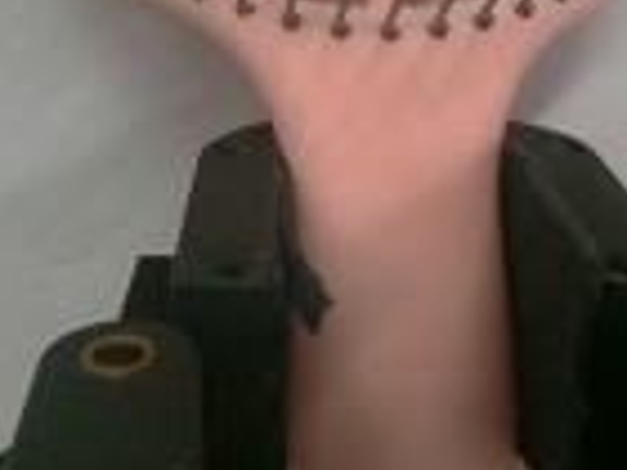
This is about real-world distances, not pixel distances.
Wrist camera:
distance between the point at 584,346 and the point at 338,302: 2.2 centimetres.
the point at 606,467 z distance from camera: 7.7 centimetres.
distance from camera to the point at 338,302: 8.7 centimetres.
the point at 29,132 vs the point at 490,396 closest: The point at 490,396.
